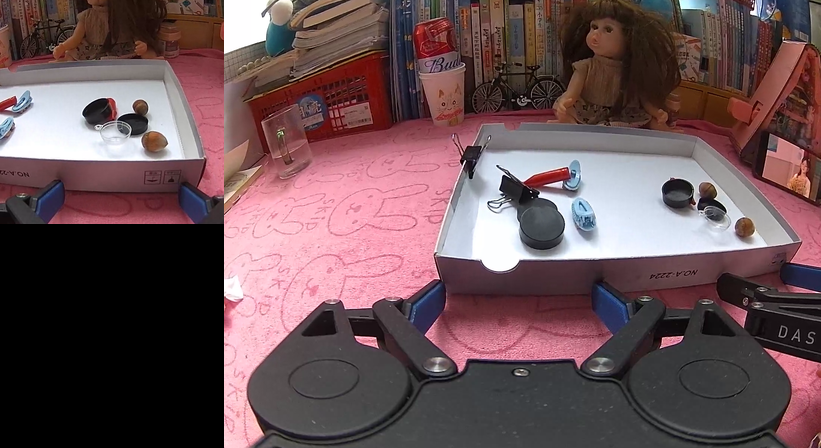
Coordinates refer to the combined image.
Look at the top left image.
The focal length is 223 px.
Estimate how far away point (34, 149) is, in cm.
21.6
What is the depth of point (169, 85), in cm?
29.8
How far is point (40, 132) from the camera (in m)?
0.24
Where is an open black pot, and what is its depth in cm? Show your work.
Position in the image: (98, 111)
Edge pixels: (83, 117), (116, 106)
Size in the image = sqrt((116 - 83)^2 + (117 - 106)^2) = 35 px
Actual size ≈ 3.7 cm
Distance from the camera = focal length * actual size / size in the image = 223 * 3.7 / 35 = 23.6 cm
